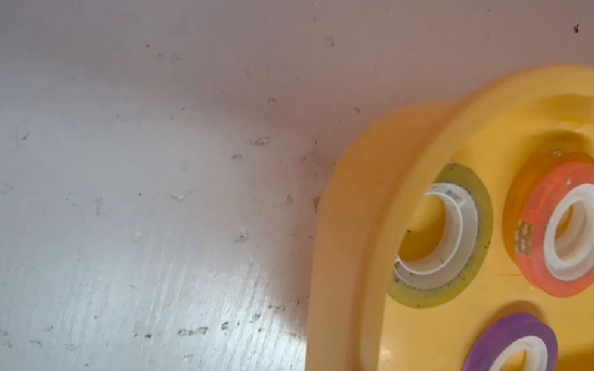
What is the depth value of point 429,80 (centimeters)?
17.7
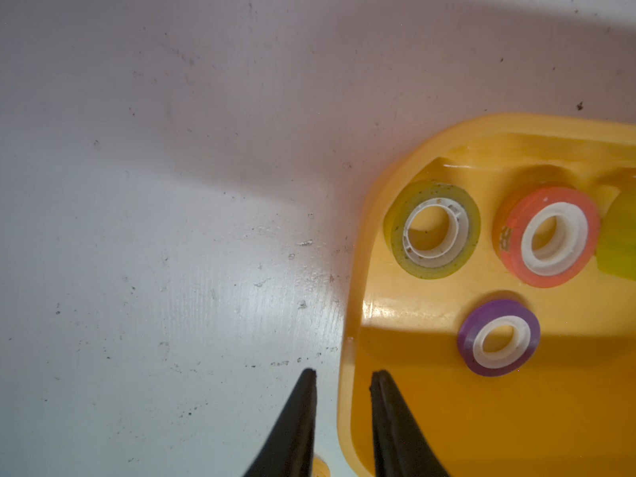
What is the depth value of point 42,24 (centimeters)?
13.0
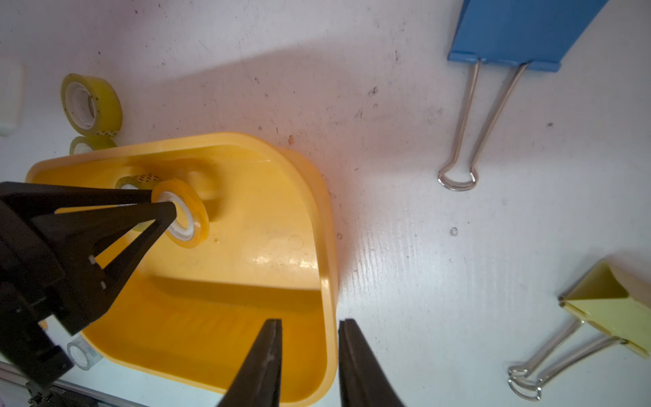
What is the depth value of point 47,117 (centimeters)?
24.4
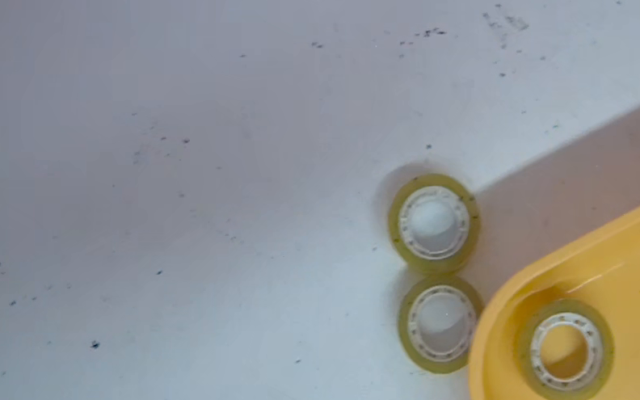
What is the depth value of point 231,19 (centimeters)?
34.3
